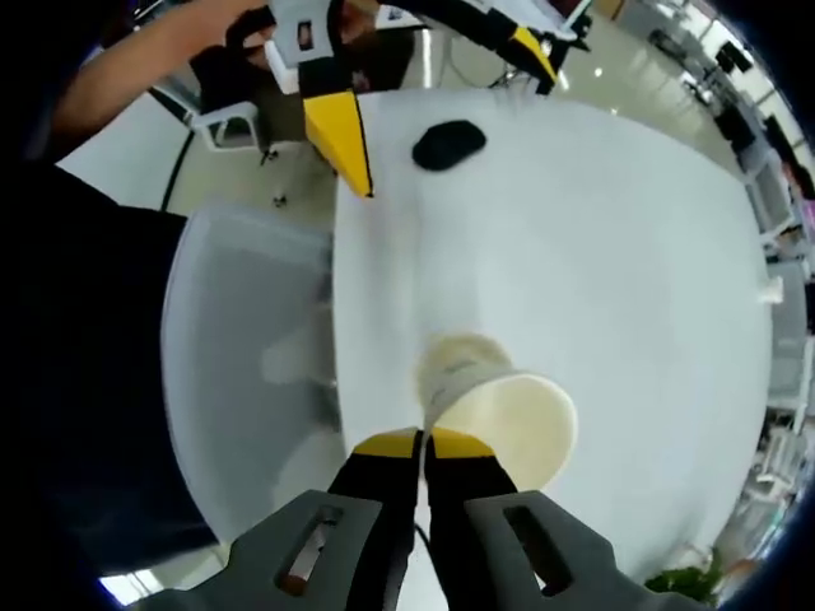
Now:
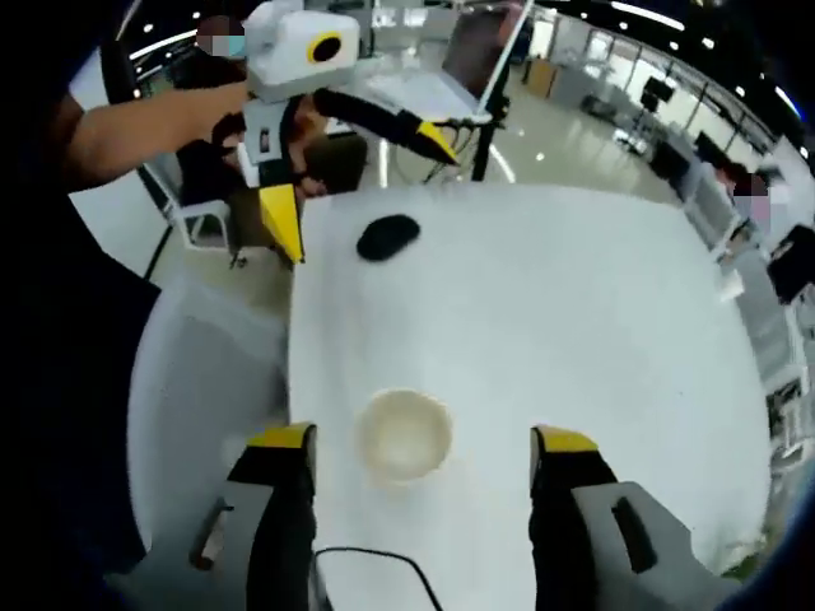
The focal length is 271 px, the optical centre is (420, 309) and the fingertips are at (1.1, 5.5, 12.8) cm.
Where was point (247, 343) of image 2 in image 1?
[287, 258]
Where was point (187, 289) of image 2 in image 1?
[217, 218]
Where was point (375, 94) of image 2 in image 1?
out of view
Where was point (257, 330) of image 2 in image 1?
[298, 246]
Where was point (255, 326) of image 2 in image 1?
[295, 243]
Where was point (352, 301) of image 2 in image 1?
[406, 214]
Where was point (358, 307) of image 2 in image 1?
[413, 222]
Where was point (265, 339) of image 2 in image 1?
[307, 252]
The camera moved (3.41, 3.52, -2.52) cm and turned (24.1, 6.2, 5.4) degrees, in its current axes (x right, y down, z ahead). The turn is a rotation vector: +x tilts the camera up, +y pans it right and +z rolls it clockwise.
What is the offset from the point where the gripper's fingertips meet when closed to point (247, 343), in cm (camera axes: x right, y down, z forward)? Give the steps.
In image 1: (287, 258)
Lens distortion: too large to triangulate
Estimated depth ≈ 26.9 cm
Right of the camera ≈ -20.2 cm
Down from the camera ≈ 3.9 cm
From the fingertips = (right, down, depth) − fingertips = (-20.2, 3.9, 26.9) − (1.1, 5.5, 12.8) = (-21.3, -1.6, 14.1) cm
Would closing now pinch that exact spot? no
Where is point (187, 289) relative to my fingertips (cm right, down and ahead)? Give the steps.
In image 1: (217, 218)
Lens distortion: too large to triangulate
Estimated depth ≈ 19.6 cm
Right of the camera ≈ -23.3 cm
Down from the camera ≈ -2.0 cm
From the fingertips = (right, down, depth) − fingertips = (-23.3, -2.0, 19.6) − (1.1, 5.5, 12.8) = (-24.4, -7.5, 6.8) cm
Would closing now pinch that exact spot? no
